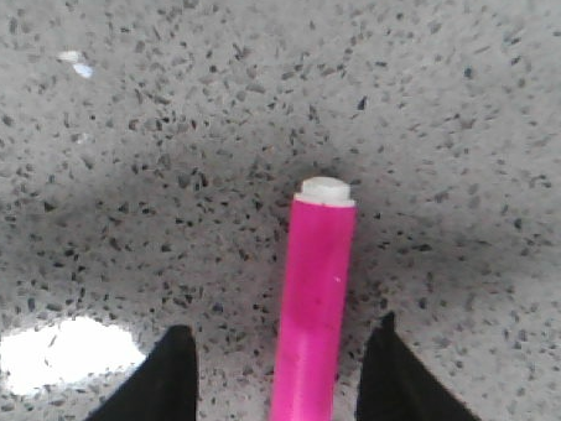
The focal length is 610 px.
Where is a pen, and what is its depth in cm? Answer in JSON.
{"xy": [312, 346], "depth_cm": 15.1}
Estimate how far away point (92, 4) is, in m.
0.150
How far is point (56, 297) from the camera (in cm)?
15.5
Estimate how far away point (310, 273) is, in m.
0.148
